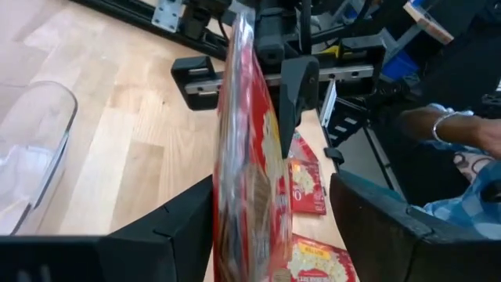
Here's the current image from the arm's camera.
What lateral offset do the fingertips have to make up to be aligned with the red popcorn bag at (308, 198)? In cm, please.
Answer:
It's 9.0 cm right.
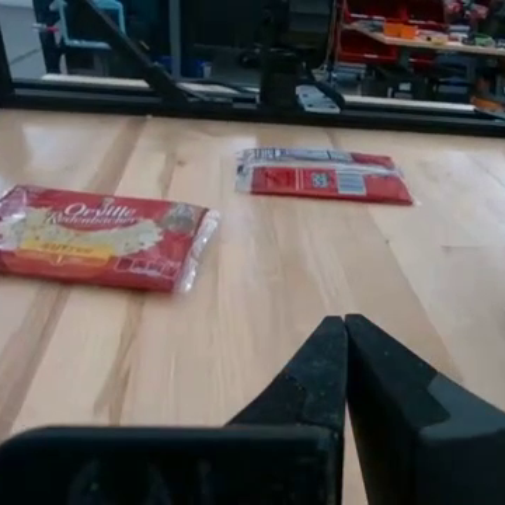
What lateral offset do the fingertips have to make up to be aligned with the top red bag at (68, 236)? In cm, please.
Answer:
It's 17.3 cm left.
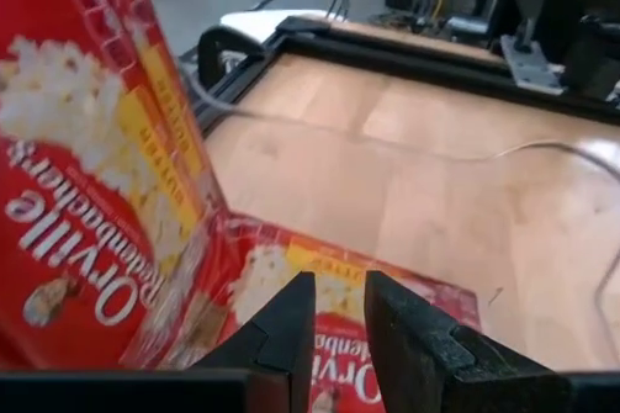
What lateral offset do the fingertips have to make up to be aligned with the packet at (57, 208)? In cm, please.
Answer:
It's 8.3 cm left.
